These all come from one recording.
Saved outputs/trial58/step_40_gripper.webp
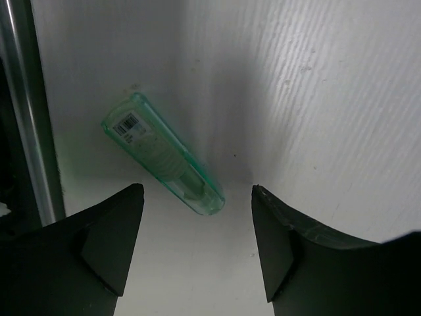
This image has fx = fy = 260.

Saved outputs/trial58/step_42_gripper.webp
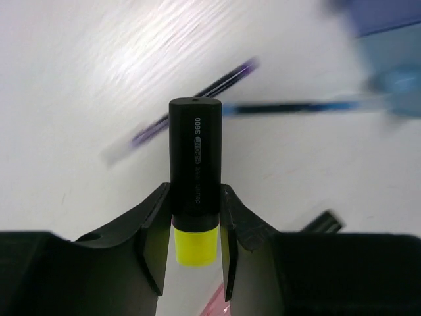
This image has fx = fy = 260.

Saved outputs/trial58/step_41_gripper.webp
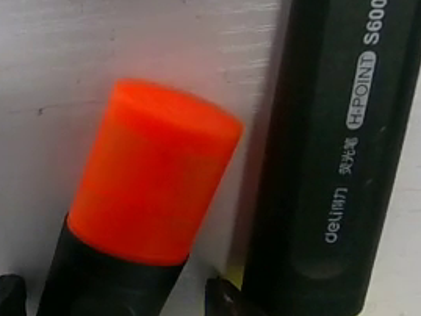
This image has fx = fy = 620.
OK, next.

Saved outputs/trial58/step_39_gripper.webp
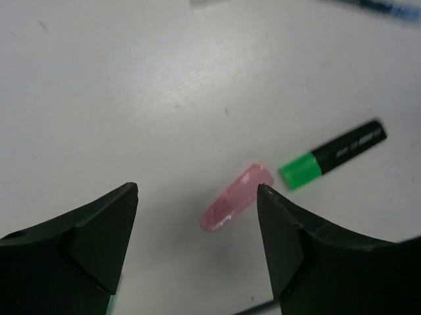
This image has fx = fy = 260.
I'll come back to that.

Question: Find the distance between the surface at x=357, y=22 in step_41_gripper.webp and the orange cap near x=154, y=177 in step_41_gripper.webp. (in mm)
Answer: 44 millimeters

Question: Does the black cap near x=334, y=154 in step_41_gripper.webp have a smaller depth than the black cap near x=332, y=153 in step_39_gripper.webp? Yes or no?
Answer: Yes

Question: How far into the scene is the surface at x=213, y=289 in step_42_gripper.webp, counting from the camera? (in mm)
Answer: 267 millimeters

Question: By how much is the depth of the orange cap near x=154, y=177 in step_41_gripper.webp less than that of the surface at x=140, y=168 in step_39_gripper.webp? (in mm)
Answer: 141 millimeters

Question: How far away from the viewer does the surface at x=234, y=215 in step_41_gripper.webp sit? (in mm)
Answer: 139 millimeters

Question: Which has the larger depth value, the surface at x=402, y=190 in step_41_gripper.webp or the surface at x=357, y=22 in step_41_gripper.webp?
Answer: The surface at x=402, y=190 in step_41_gripper.webp

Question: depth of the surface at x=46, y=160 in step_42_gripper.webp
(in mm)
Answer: 212 millimeters

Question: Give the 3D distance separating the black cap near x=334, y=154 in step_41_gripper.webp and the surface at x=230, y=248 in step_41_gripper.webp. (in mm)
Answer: 36 millimeters

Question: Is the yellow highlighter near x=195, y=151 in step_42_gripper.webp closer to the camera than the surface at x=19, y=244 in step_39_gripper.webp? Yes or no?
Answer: No

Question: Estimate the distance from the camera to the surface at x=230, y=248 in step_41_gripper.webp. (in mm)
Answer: 143 millimeters

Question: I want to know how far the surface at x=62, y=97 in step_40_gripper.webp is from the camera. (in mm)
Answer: 136 millimeters

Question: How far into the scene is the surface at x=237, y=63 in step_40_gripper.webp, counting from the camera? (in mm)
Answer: 126 millimeters

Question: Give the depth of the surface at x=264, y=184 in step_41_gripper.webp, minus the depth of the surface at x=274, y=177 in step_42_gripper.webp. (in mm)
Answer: -108 millimeters

